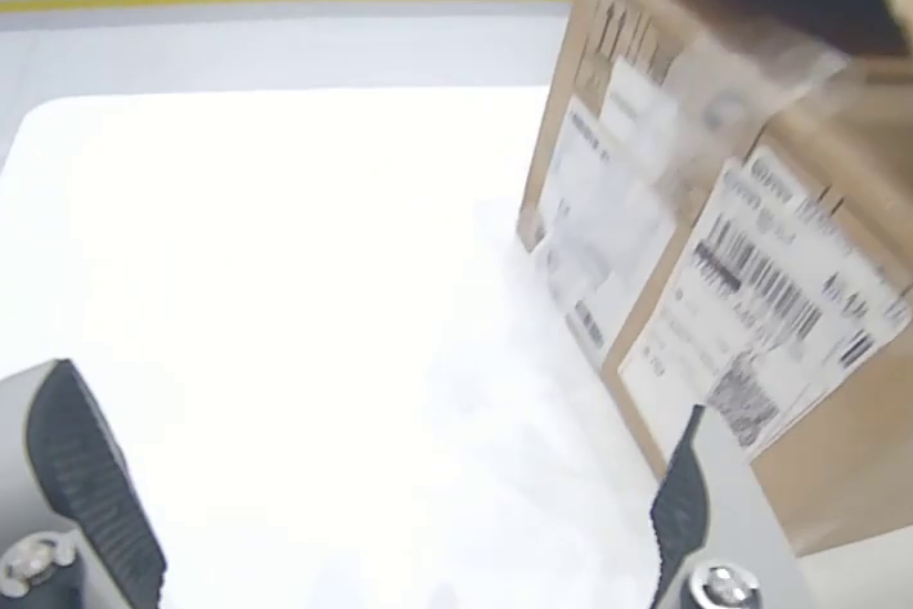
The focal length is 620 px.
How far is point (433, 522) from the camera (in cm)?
26.6
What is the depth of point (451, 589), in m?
0.25
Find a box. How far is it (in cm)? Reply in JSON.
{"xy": [869, 196], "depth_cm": 15.5}
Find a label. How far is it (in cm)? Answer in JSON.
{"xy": [773, 309], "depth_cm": 19.4}
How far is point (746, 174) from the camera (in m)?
0.20
